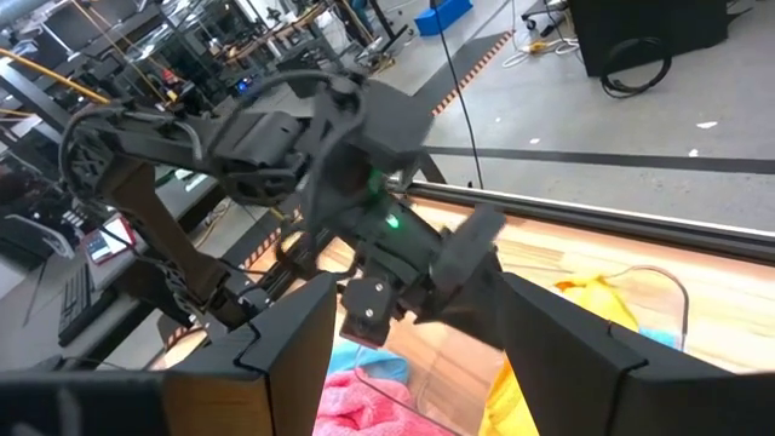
Getting the TCP in line with the pink towel at <356, 412> takes 4 cm to the left and 27 cm down.
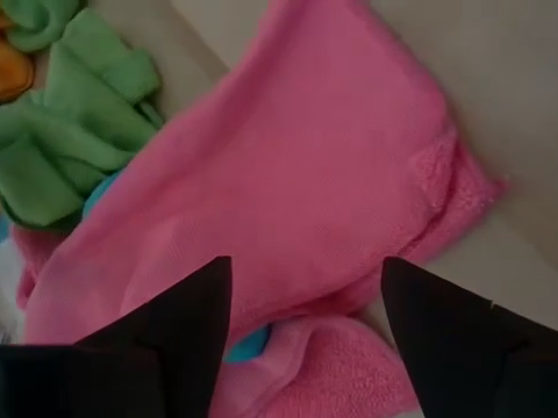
Getting the TCP in line with the blue cloth at <247, 350> takes 3 cm to the left and 6 cm down.
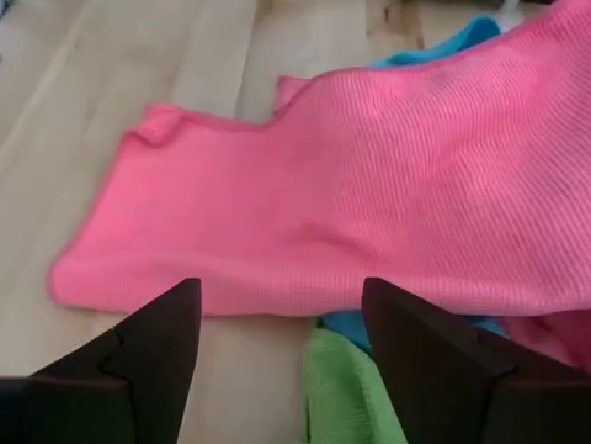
Getting the TCP in line with the pink towel at <441, 176> takes 7 cm to the right and 1 cm up.
